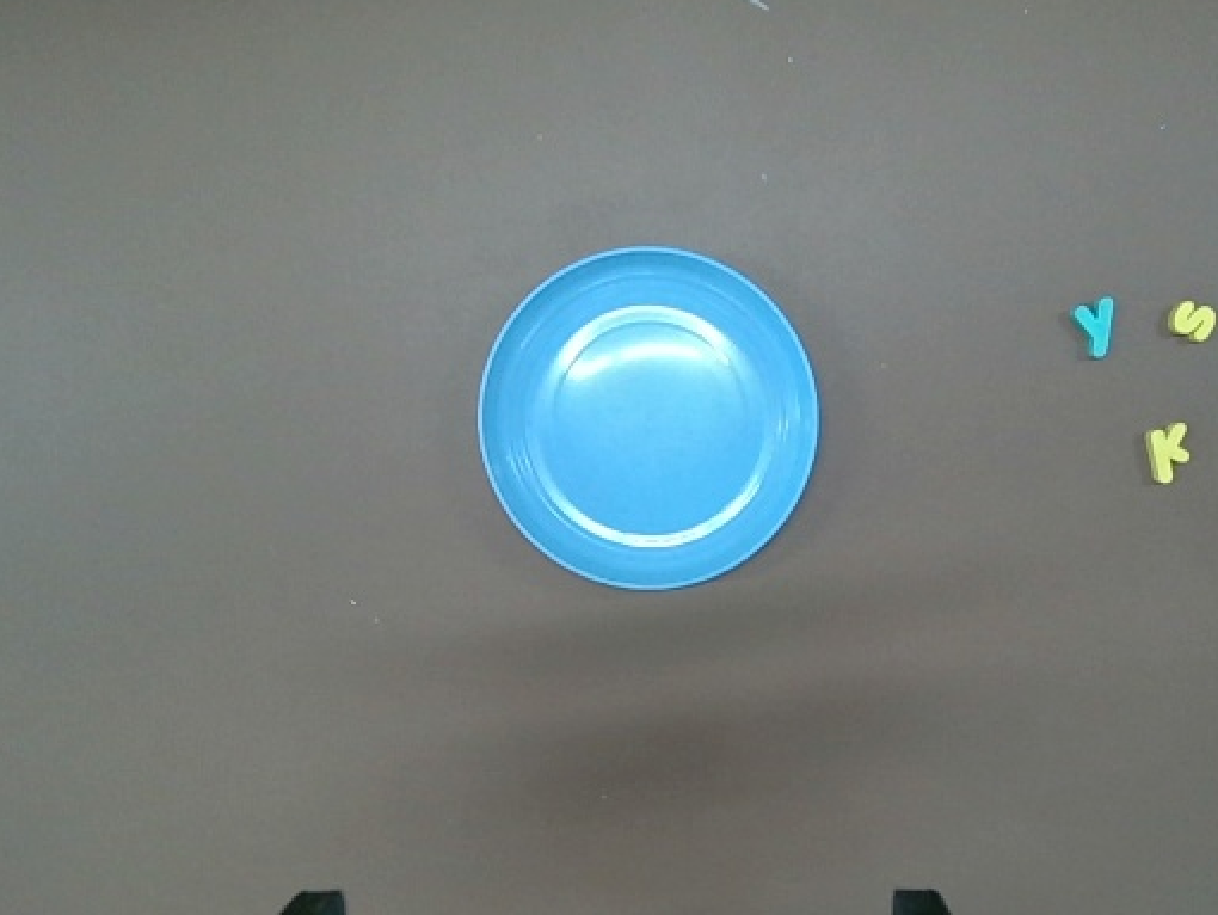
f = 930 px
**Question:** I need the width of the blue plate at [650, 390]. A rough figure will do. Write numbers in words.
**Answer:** twenty centimetres

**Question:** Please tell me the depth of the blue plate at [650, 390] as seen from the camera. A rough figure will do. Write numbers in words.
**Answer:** fifty-five centimetres

